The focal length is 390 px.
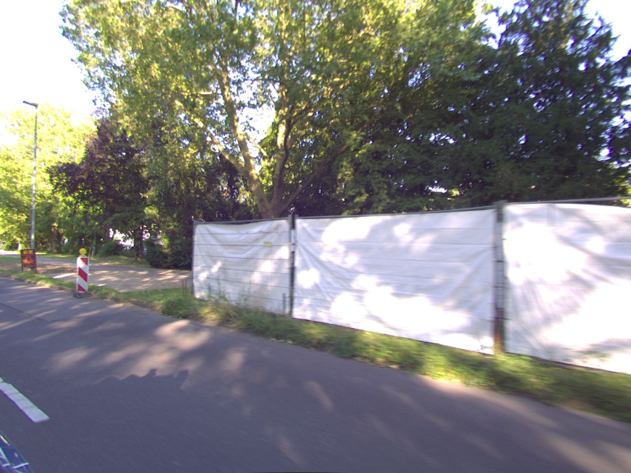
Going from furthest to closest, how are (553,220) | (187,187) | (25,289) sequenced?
(187,187) > (25,289) > (553,220)

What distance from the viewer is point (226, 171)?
26152 millimetres

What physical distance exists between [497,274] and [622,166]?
1118 centimetres

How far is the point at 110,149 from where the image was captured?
31135mm

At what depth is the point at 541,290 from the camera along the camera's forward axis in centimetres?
460

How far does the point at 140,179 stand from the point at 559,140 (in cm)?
2924

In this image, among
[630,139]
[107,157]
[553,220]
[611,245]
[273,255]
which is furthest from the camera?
[107,157]

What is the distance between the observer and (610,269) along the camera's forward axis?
4.21m

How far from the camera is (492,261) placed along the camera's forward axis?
4901mm

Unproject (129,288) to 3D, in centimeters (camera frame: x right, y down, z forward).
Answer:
(-514, 140, 1067)

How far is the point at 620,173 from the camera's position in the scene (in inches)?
519

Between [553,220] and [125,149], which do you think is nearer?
[553,220]

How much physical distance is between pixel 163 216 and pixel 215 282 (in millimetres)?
20075

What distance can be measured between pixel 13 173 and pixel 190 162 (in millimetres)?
34905

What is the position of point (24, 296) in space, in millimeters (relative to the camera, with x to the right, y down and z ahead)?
(-7419, 1481, 9761)

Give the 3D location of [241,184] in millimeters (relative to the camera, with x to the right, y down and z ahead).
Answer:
(-5165, -3516, 27305)

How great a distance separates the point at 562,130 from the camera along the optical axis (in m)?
12.5

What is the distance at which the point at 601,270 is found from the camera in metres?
4.25

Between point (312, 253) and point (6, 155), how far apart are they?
57.8 metres

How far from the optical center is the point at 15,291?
35.1 feet

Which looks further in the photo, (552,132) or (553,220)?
(552,132)

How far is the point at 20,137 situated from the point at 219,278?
54.3m

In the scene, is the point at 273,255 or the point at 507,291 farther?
the point at 273,255
